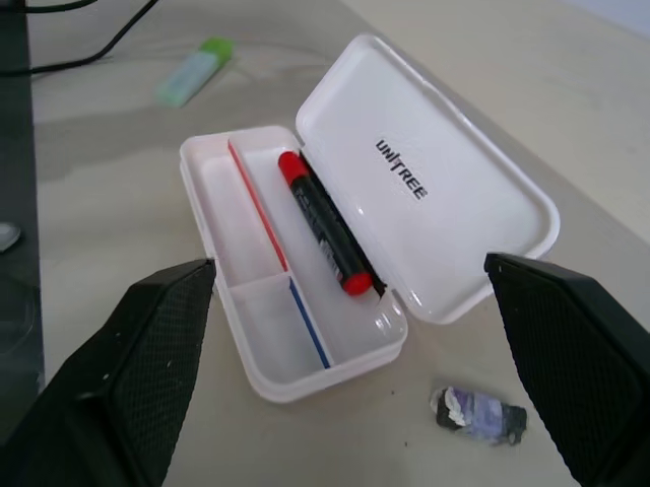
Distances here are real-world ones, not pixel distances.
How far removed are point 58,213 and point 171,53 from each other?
240 mm

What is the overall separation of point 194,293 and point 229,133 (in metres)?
0.227

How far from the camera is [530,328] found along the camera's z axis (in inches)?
3.24

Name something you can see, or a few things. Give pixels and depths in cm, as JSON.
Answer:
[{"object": "small crumpled scrap", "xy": [477, 414], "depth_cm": 18.0}, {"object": "red marker", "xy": [323, 222], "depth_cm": 24.0}, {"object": "thin red-and-blue stick", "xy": [281, 259], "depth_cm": 23.7}, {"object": "pencil case", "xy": [350, 346], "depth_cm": 20.9}, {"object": "green-capped highlighter", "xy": [194, 74], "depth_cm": 37.4}]

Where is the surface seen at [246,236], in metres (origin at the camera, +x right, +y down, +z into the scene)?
(-0.047, -0.004, 0.252)

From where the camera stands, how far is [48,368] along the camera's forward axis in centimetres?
19.3

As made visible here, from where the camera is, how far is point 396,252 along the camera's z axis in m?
0.221

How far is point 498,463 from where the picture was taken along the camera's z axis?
182 mm

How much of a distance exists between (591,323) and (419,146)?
0.172 metres

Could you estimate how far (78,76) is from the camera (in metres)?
0.375

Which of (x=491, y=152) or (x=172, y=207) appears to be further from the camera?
(x=172, y=207)

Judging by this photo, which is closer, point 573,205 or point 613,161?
point 573,205

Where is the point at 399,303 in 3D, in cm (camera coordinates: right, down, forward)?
(4.5, 3.5, 23.2)

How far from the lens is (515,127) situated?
38.0 cm

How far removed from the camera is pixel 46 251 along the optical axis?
0.790ft

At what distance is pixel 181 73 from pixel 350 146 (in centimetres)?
21.4

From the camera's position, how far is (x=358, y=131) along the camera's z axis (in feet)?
0.841

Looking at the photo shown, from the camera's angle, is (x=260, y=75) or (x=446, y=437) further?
(x=260, y=75)
